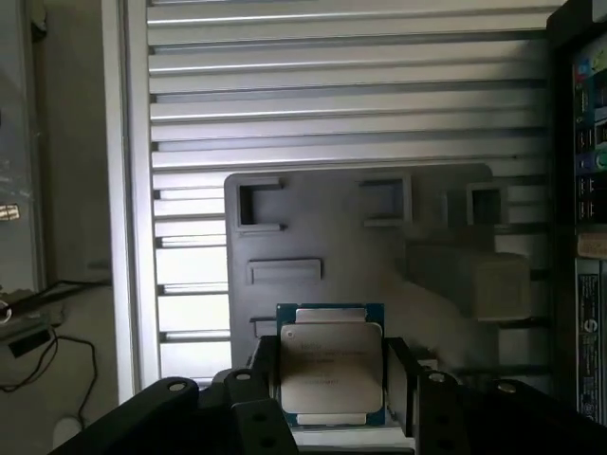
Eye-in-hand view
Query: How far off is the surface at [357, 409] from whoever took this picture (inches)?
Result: Looks like 5.5 inches.
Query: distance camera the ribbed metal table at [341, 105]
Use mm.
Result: It's about 299 millimeters away.
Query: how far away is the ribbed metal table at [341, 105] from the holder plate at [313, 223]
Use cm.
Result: Just about 9.8 centimeters.
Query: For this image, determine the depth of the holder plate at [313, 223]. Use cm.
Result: The holder plate at [313, 223] sits about 29.4 centimeters away.
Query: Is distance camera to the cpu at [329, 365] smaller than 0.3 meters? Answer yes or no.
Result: yes
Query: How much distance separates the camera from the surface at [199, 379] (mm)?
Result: Estimated at 304 millimeters.
